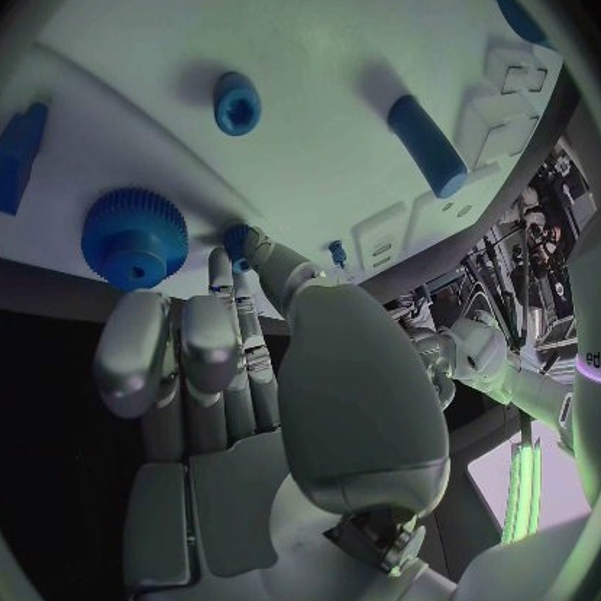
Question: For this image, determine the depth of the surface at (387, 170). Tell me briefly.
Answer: The camera is 4in from the surface at (387, 170).

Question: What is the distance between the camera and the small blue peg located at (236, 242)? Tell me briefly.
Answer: Roughly 4in from the viewpoint.

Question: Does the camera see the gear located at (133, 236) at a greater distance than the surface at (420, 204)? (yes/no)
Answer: no

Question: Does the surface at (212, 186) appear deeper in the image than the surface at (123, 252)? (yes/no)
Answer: yes

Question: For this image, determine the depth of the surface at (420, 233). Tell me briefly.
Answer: Maybe 8in.

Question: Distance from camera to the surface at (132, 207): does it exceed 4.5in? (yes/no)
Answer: no

